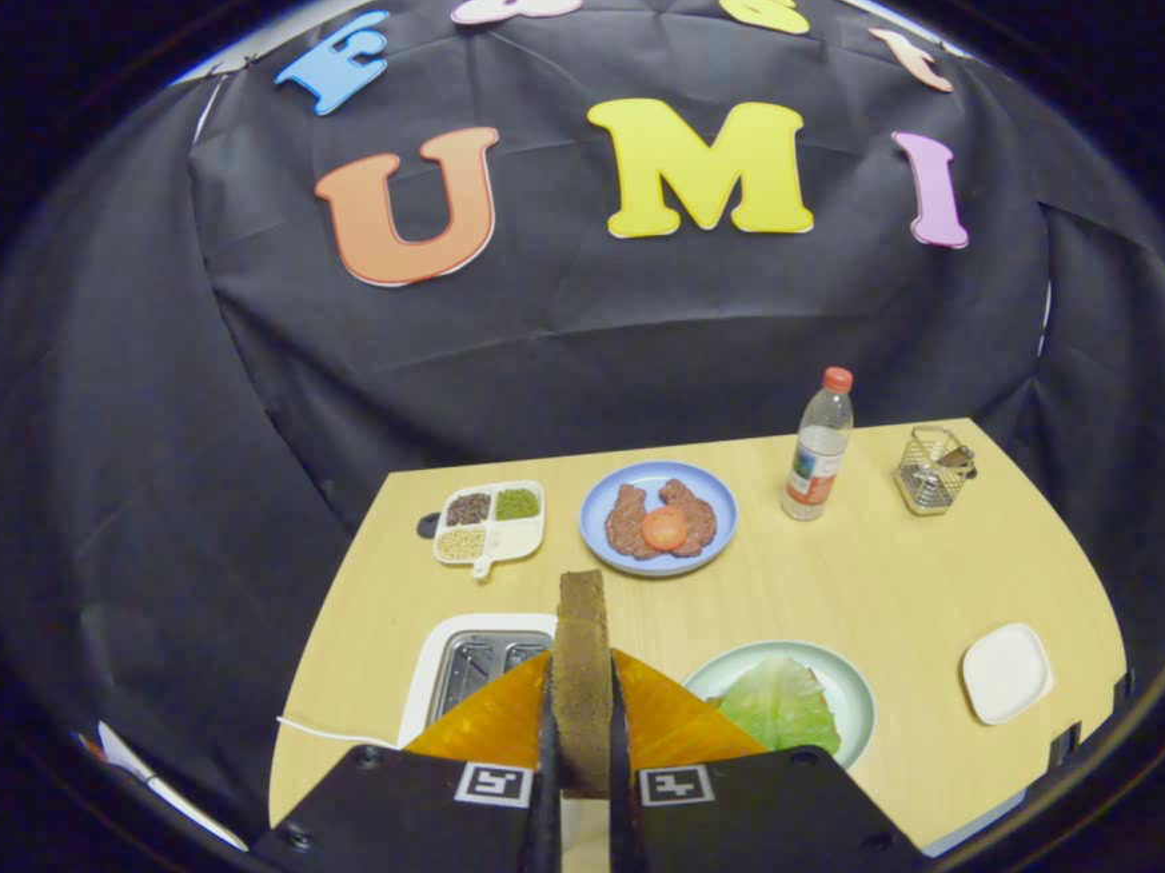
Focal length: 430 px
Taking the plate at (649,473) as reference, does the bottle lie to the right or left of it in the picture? right
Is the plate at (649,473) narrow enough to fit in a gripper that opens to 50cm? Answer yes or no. Yes.
